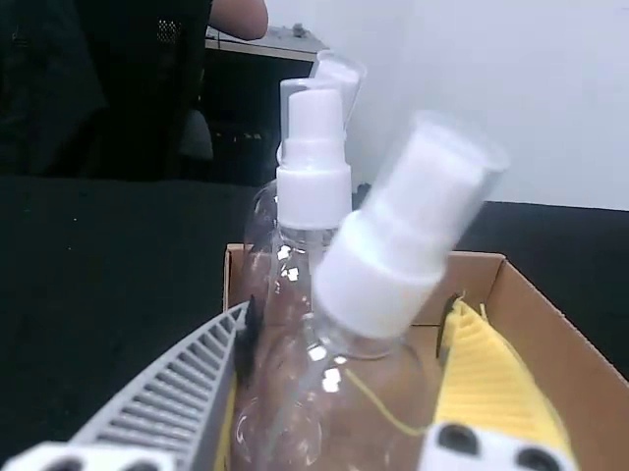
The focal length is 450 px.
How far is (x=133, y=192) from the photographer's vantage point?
14.87 inches

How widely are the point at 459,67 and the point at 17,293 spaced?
3.648ft

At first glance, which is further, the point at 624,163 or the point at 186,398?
the point at 624,163

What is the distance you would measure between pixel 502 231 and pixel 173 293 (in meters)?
0.300

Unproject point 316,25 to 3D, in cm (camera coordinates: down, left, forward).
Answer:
(-80.0, -5.5, 175.7)

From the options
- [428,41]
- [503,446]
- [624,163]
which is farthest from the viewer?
[428,41]

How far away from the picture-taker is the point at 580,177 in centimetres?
80.0

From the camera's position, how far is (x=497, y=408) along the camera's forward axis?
86mm

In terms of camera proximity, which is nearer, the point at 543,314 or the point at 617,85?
the point at 543,314

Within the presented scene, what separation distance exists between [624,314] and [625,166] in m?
0.508

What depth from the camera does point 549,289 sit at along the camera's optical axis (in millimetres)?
344

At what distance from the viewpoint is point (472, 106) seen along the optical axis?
1.070 metres

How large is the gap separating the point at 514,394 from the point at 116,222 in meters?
0.307

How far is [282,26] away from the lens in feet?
5.778

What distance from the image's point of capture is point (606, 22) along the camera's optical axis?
750mm

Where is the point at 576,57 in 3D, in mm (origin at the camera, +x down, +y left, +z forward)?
(-310, -493, 807)

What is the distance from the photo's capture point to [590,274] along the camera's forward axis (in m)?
0.376

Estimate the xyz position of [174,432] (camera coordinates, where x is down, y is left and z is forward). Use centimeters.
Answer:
(3.7, 2.3, 8.2)

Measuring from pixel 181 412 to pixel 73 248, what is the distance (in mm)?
248

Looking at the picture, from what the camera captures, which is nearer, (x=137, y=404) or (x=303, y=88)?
(x=137, y=404)

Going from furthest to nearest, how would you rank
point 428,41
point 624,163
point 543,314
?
point 428,41, point 624,163, point 543,314

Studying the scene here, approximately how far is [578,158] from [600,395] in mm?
748

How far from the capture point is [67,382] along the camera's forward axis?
0.683 feet
